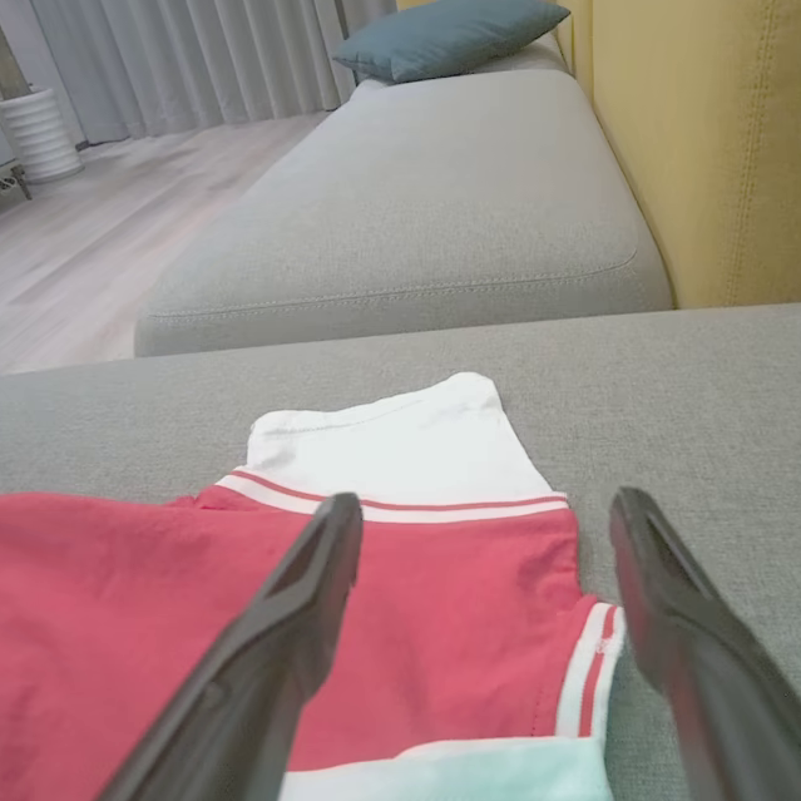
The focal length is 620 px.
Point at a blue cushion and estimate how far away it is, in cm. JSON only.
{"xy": [451, 29], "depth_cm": 145.2}
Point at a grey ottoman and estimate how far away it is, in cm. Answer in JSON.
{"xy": [415, 222], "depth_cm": 64.8}
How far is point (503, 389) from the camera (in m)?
0.347
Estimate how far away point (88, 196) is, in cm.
256.7
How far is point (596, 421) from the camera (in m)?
0.312
